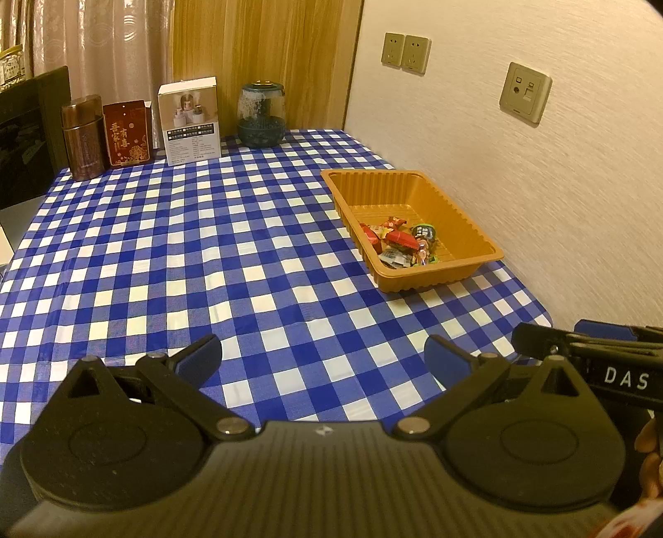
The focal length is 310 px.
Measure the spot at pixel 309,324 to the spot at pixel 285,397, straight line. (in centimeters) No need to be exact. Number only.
10

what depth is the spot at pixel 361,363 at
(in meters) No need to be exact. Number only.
0.33

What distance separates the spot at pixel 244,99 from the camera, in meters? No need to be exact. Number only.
0.66

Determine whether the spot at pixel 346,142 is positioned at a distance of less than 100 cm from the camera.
yes

